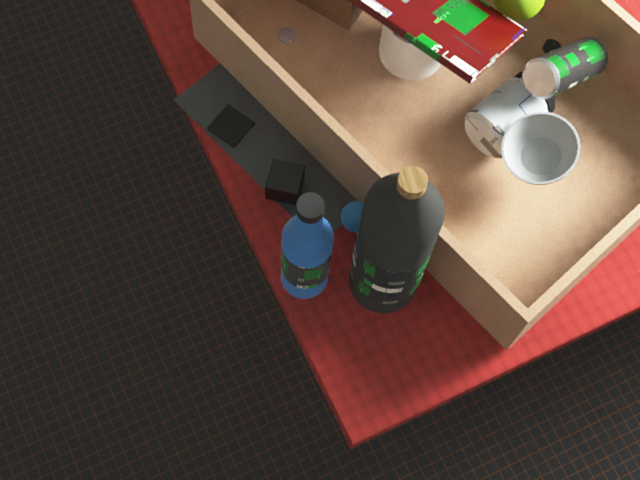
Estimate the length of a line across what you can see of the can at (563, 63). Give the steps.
Physical size ≈ 4.9 cm
Endpoints: (557, 49), (573, 85)
Apparent size = sqrt((573 - 557)^2 + (85 - 49)^2) = 39 px
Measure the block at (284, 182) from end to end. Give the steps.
Physical size ≈ 5.2 cm
Endpoints: (280, 201), (289, 162)
Apparent size = sqrt((289 - 280)^2 + (201 - 162)^2) = 40 px
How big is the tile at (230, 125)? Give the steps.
Physical size ≈ 4.6 cm
Endpoints: (220, 138), (241, 113)
Apparent size = sqrt((241 - 220)^2 + (138 - 113)^2) = 33 px
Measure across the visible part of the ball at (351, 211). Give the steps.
Physical size ≈ 3.5 cm
Endpoints: (348, 229), (353, 202)
Apparent size = sqrt((353 - 348)^2 + (229 - 202)^2) = 27 px
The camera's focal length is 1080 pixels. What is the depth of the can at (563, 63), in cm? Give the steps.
Distance from the camera = focal length * physical size / apparent size = 1080 * 4.9 / 39 = 135.7 cm
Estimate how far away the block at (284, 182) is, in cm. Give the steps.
Distance from the camera = focal length * physical size / apparent size = 1080 * 5.2 / 40 = 140.4 cm
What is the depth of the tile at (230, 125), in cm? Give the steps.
Distance from the camera = focal length * physical size / apparent size = 1080 * 4.6 / 33 = 150.5 cm
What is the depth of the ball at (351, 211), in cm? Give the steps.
Distance from the camera = focal length * physical size / apparent size = 1080 * 3.5 / 27 = 140.0 cm
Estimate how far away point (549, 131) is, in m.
1.384
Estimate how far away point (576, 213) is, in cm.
141.7
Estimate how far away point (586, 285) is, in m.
1.384
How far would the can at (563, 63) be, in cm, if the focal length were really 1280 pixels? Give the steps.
Distance from the camera = focal length * physical size / apparent size = 1280 * 4.9 / 39 = 160.8 cm
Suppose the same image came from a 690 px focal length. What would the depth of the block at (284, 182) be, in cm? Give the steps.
Distance from the camera = focal length * physical size / apparent size = 690 * 5.2 / 40 = 89.7 cm
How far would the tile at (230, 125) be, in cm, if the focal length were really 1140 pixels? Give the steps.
Distance from the camera = focal length * physical size / apparent size = 1140 * 4.6 / 33 = 158.9 cm
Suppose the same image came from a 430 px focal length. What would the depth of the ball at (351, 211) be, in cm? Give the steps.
Distance from the camera = focal length * physical size / apparent size = 430 * 3.5 / 27 = 55.7 cm
